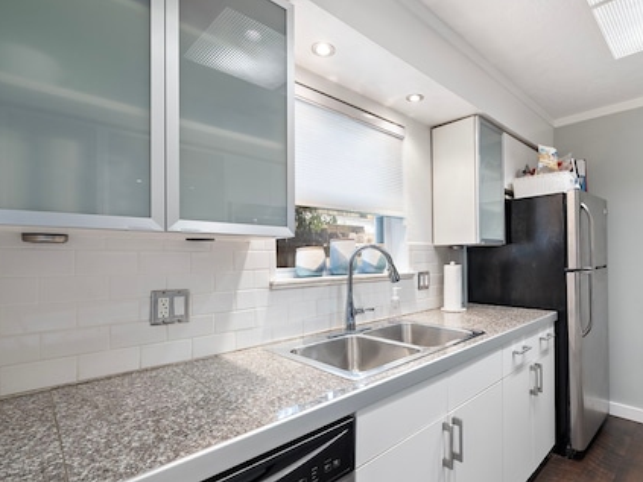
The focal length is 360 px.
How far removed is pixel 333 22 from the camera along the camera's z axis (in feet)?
4.56

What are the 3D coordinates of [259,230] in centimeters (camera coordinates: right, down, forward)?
(-18, -3, 122)

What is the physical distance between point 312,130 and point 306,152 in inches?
4.8

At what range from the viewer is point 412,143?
7.66 feet

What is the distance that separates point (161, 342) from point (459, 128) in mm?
2022

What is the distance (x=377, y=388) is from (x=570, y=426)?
1.85 metres

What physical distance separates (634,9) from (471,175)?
3.61 feet

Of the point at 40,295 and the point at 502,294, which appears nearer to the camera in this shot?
the point at 40,295

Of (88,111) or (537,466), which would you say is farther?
(537,466)

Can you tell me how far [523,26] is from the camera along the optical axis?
70.1 inches

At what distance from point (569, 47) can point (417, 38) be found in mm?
1022

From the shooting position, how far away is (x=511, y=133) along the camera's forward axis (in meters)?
2.53

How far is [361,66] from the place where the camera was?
5.54 ft

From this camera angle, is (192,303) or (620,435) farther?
(620,435)

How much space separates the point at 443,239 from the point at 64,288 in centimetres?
194

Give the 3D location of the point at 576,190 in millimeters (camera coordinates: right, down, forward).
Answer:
(1605, -314, 2049)

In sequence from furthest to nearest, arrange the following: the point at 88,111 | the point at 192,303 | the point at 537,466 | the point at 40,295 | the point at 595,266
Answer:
1. the point at 595,266
2. the point at 537,466
3. the point at 192,303
4. the point at 40,295
5. the point at 88,111

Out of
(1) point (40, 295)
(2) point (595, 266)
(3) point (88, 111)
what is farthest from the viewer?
(2) point (595, 266)

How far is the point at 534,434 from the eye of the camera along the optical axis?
1.81m

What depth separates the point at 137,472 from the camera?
0.69 metres

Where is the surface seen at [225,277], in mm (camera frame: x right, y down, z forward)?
(-347, 143, 1493)

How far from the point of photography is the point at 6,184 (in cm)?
88

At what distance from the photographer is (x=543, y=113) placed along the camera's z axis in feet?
9.19
